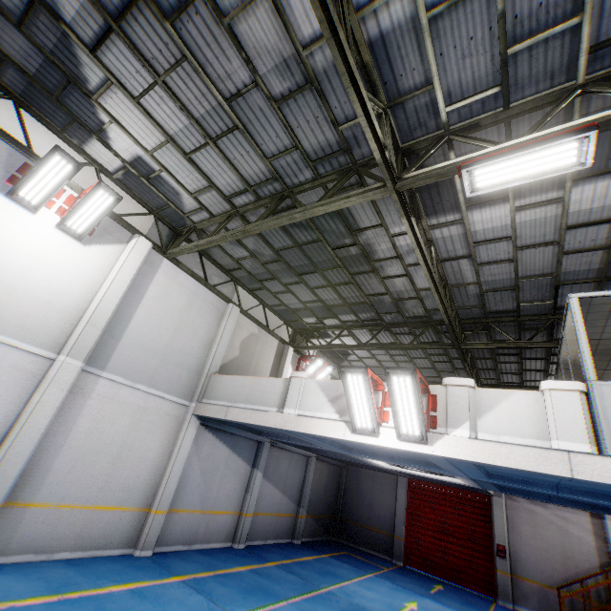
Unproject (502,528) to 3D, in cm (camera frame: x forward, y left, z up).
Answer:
(1354, -874, -988)

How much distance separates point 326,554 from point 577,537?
405 inches

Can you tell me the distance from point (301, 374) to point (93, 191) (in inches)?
277

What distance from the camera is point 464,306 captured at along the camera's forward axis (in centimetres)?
1081

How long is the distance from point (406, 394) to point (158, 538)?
8.67 metres

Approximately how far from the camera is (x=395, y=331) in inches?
539

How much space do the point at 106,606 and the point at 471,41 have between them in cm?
1159

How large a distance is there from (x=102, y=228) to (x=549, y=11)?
1015cm

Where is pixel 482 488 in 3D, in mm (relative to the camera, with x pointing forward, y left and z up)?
(11148, -6463, -6672)

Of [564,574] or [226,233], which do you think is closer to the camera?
[226,233]

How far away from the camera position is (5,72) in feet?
22.2

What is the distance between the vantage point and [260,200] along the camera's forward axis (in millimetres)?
8367

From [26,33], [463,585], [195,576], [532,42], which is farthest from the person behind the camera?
[463,585]

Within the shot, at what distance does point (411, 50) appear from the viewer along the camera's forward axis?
4.91m

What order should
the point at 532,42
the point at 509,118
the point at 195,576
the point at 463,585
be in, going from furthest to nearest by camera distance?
the point at 463,585, the point at 195,576, the point at 509,118, the point at 532,42

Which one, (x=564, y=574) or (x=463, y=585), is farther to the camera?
(x=463, y=585)

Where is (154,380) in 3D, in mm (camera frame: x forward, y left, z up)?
(9328, 4620, -2288)

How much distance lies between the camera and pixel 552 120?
17.5ft

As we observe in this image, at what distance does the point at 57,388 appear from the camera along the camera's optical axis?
23.5ft

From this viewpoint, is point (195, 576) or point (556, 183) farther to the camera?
point (195, 576)

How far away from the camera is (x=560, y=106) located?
4758 mm

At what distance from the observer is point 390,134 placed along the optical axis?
5.71m

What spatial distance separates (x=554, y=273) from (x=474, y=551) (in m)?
13.1
